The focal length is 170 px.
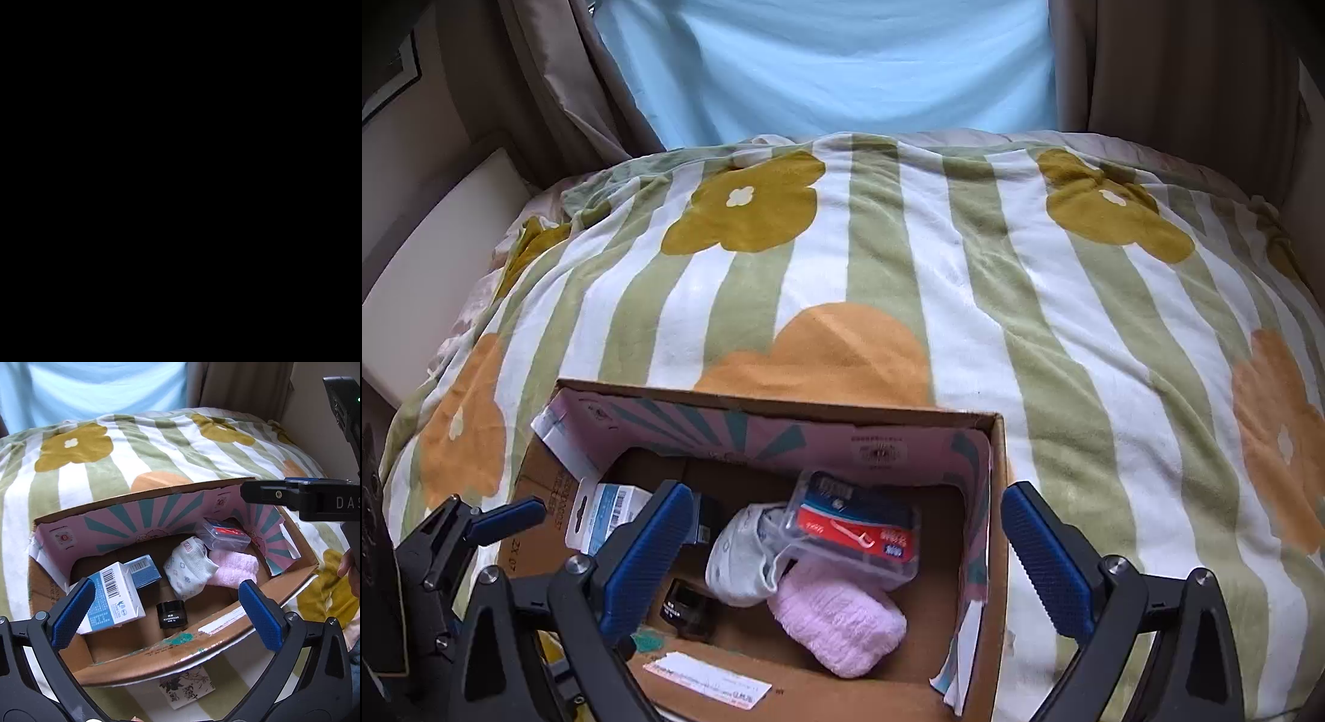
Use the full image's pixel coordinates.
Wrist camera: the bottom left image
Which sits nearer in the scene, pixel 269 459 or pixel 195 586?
pixel 195 586

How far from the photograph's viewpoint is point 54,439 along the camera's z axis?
0.341m

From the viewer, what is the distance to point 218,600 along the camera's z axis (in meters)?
0.217

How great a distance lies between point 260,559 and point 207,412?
29.17 inches

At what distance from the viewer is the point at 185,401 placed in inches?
29.84

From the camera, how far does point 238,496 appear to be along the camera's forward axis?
0.812 feet

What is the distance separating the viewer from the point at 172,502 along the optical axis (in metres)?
0.204

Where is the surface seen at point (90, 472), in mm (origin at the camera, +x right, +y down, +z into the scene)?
(-182, -141, 294)

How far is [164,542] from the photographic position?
0.840 ft

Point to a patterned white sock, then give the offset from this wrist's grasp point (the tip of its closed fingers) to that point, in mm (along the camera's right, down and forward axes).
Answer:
(189, 568), offset (20, 3, 72)

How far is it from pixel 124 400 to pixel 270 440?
2.418 ft

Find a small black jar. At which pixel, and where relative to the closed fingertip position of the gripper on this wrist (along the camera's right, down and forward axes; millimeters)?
[171, 613], offset (0, 55, 54)

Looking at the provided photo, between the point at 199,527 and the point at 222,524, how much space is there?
0.035 metres

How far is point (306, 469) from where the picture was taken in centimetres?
52.1

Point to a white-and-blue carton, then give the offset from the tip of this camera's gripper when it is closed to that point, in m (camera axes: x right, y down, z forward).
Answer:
[114, 597], offset (-0.057, 0.029, 0.030)

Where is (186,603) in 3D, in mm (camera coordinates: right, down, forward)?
(9, 79, 209)

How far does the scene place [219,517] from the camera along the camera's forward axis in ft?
0.880

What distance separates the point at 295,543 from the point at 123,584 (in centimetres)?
22.6

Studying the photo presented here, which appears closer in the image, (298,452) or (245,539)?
(245,539)

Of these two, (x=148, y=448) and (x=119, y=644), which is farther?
(x=148, y=448)

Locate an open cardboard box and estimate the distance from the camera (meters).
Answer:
(222, 635), 0.122 meters

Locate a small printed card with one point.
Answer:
[186, 686]

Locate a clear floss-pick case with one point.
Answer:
(225, 535)
